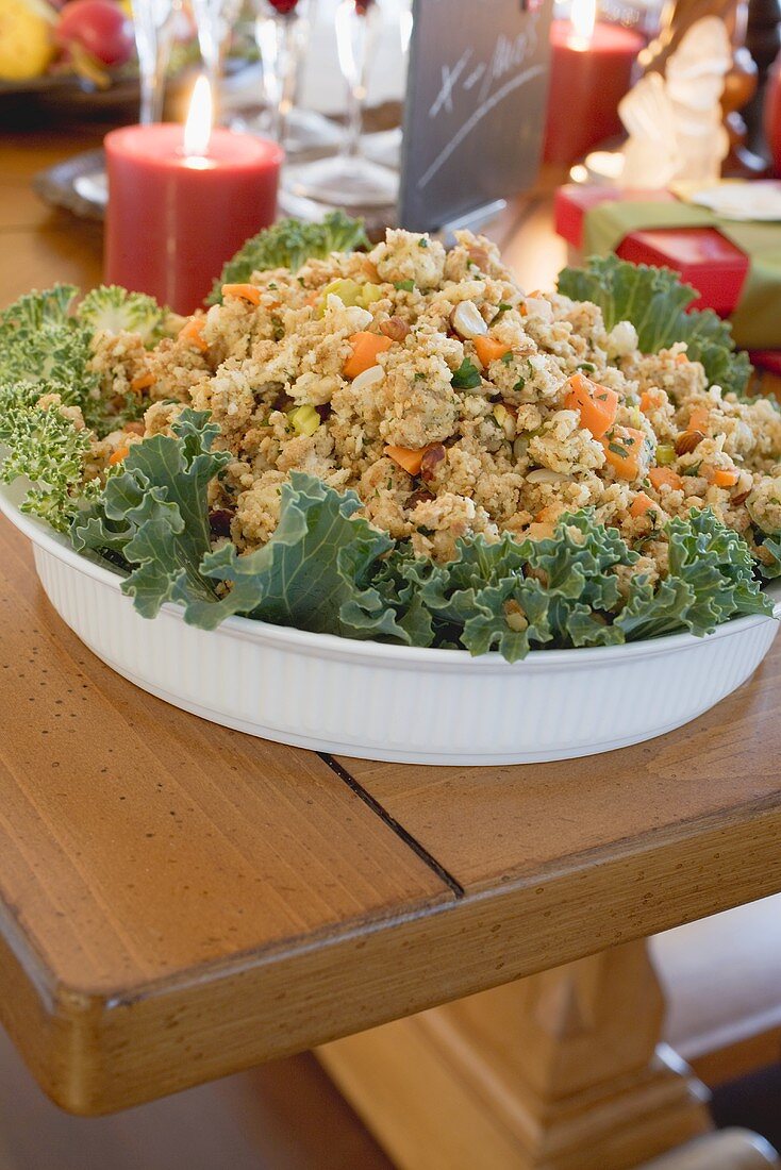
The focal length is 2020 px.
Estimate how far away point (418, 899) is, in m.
0.609
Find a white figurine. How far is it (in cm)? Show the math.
Location: (679, 113)
Opposite edges: (651, 185), (717, 16)
Apparent size = √((717 - 651)² + (185 - 16)²) = 181 px
Physical size ≈ 10.2 cm
Distance = focal length · physical size / apparent size = 2020 · 10.2 / 181 = 113.8 cm
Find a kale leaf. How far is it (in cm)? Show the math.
Location: (660, 314)
Opposite edges: (563, 269), (748, 370)
Apparent size = √((748 - 563)² + (370 - 269)²) = 211 px
Physical size ≈ 8.4 cm
Distance = focal length · physical size / apparent size = 2020 · 8.4 / 211 = 80.4 cm
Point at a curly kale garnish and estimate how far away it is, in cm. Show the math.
Location: (159, 515)
Opposite edges: (137, 608), (184, 412)
Apparent size = √((184 - 137)² + (608 - 412)²) = 202 px
Physical size ≈ 6.4 cm
Distance = focal length · physical size / apparent size = 2020 · 6.4 / 202 = 64.0 cm
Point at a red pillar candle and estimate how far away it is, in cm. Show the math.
Location: (183, 209)
Opposite edges: (113, 283), (251, 136)
Apparent size = √((251 - 113)² + (283 - 136)²) = 202 px
Physical size ≈ 9.3 cm
Distance = focal length · physical size / apparent size = 2020 · 9.3 / 202 = 93.0 cm
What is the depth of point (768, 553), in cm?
67.5
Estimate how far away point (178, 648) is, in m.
0.646
